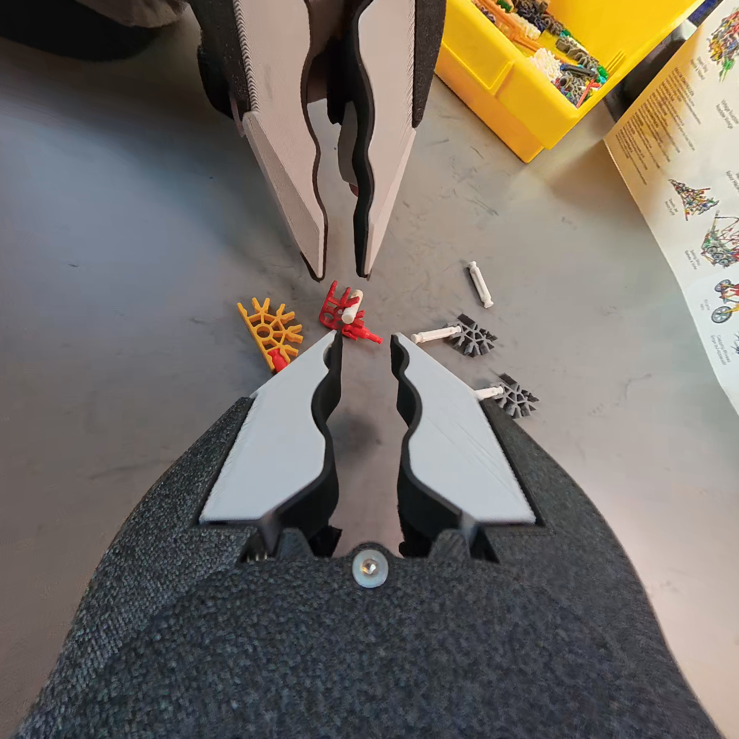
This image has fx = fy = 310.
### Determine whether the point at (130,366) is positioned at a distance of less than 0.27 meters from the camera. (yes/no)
yes

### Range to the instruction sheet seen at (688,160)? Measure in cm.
about 27.6 centimeters

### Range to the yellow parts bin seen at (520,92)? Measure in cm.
about 23.3 centimeters

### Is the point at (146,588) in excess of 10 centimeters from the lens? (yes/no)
no

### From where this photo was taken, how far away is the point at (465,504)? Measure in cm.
about 6.6 centimeters

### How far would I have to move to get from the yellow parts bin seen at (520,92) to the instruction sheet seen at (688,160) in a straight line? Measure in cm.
about 17.7 centimeters

